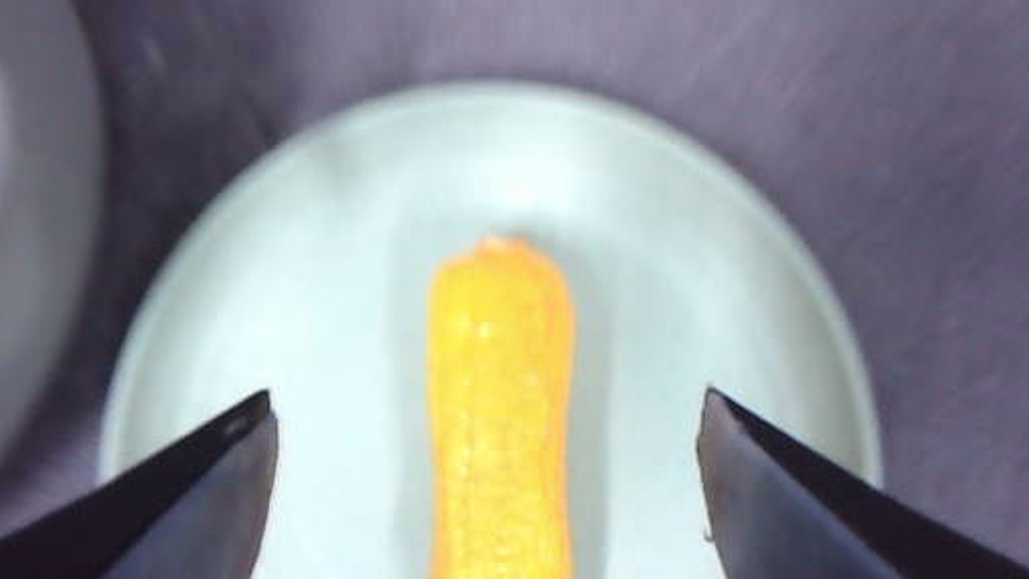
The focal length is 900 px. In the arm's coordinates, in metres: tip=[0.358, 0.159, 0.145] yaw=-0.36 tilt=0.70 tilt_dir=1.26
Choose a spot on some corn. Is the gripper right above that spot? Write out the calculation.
Corn: pixel (501, 443)
Spot straight below the gripper: (499, 465)
Offset right in the image ≈ 0.001 m
Offset up in the image ≈ 0.005 m
Image right, in the arm's axes = (cos(yaw), sin(yaw)) = (cos(-0.36), sin(-0.36)) = (0.936, -0.352)
Image up, in the arm's axes = (-sin(yaw), cos(yaw)) = (0.352, 0.936)
Move = offset right × image right + offset up × image up = 0.001 × (0.936, -0.352) + 0.005 × (0.352, 0.936) = (0.003, 0.004) m
New position = tip + move = (0.358, 0.159) + (0.003, 0.004) = (0.361, 0.163) m
Distance to move = √(0.003² + 0.004²) = 0.005 m
Lined up (within 0.02 m)? 0.005 < 0.02, so yes
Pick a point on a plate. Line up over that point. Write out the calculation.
Plate: pixel (738, 262)
Spot straight below the gripper: (499, 465)
Offset right in the image ≈ 0.067 m
Offset up in the image ≈ 0.057 m
Image right, in the arm's axes = (cos(yaw), sin(yaw)) = (cos(-0.36), sin(-0.36)) = (0.936, -0.352)
Image up, in the arm's axes = (-sin(yaw), cos(yaw)) = (0.352, 0.936)
Move = offset right × image right + offset up × image up = 0.067 × (0.936, -0.352) + 0.057 × (0.352, 0.936) = (0.083, 0.030) m
New position = tip + move = (0.358, 0.159) + (0.083, 0.030) = (0.441, 0.189) m
Distance to move = √(0.083² + 0.030²) = 0.088 m
Lined up to begin with (within 0.02 m)? 0.088 ≥ 0.02, so no
